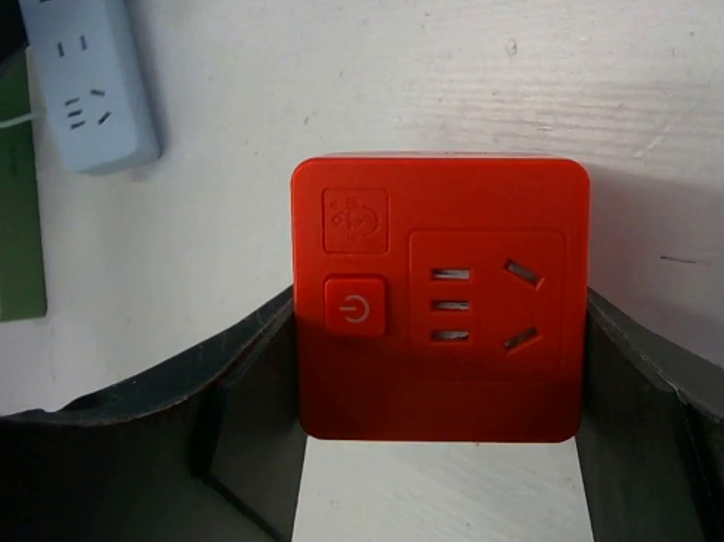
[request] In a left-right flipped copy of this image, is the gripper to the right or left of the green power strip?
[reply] Left
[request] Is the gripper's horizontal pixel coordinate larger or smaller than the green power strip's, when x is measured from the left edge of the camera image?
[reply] Larger
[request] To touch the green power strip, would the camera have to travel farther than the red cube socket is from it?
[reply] Yes
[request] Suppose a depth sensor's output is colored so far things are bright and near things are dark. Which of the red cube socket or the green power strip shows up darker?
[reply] The red cube socket
